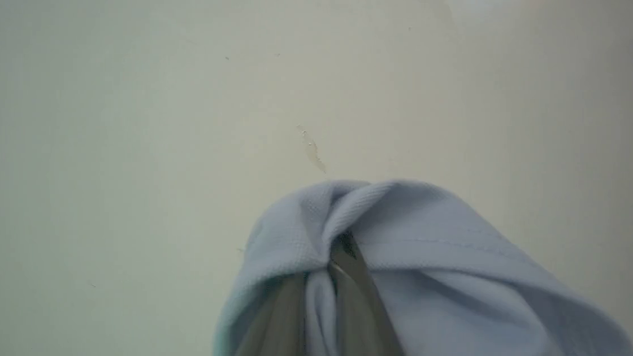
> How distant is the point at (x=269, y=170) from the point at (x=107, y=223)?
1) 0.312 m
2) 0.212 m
2)
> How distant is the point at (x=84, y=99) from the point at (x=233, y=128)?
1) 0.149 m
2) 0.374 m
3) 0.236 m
1)
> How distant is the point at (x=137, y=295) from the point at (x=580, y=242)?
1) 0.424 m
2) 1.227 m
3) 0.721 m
3)
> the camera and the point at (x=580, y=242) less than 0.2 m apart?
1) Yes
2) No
2)
